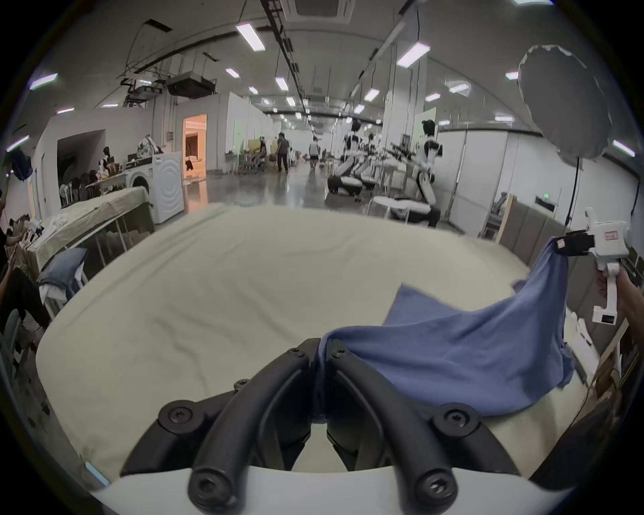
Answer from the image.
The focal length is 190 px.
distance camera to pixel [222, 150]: 5.481 metres.
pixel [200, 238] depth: 0.583 metres.
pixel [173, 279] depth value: 0.385 metres.
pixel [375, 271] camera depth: 0.523 metres.
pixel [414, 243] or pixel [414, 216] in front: Pixel [414, 243].
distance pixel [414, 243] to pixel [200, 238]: 0.837 metres.
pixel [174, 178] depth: 1.831 metres.
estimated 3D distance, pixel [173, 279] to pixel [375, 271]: 0.544 metres.
